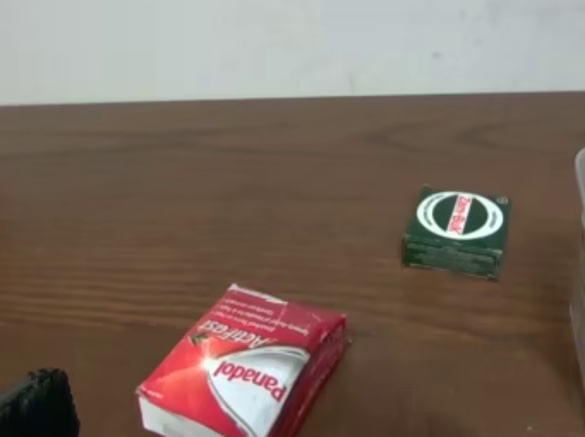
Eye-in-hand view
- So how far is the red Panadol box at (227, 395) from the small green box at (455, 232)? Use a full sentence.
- Between the red Panadol box at (227, 395) and the small green box at (455, 232), the distance is 17.7 cm.
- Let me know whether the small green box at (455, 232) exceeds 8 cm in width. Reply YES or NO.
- NO.
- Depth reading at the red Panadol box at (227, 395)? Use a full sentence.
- The range from the camera to the red Panadol box at (227, 395) is 25.2 cm.
